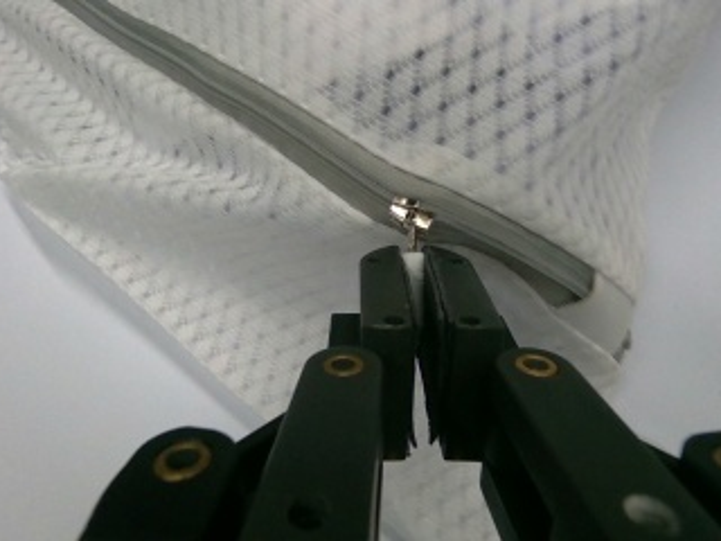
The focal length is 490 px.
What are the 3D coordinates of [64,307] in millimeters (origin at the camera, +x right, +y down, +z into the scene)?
(-100, 13, 165)

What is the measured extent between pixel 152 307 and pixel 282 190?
62mm

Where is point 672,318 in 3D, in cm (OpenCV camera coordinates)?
(10.0, 1.5, 15.4)

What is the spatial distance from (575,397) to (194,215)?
0.394 feet

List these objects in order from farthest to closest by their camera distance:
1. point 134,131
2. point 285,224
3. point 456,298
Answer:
point 134,131
point 285,224
point 456,298

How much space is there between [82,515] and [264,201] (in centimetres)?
10.6

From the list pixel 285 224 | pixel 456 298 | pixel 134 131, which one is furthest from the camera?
pixel 134 131

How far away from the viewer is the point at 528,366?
7.0 centimetres

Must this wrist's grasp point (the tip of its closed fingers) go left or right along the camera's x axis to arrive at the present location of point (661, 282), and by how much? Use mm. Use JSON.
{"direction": "right", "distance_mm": 88}

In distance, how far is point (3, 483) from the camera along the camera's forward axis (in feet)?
0.485

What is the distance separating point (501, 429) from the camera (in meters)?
0.069

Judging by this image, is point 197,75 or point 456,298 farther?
point 197,75

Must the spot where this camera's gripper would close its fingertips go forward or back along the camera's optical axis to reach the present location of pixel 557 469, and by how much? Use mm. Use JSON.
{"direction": "back", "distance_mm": 60}

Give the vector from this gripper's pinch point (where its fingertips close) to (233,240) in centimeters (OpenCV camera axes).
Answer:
(-4.9, -1.6, 3.4)

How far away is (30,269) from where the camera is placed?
17.1 centimetres

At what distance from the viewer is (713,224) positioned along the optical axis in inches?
6.42

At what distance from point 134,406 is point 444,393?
0.380ft

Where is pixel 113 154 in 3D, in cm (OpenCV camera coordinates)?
(-8.4, -4.0, 16.8)

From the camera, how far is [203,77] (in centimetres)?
13.5

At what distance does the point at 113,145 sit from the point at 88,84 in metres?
0.023

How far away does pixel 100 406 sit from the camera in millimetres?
154

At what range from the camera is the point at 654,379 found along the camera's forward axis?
0.148 m

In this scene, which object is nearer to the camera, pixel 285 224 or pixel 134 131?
pixel 285 224

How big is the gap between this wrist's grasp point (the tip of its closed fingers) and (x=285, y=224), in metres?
0.044

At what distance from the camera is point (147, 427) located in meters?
0.151

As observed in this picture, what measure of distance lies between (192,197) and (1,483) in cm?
10.4

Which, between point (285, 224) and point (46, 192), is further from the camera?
point (46, 192)
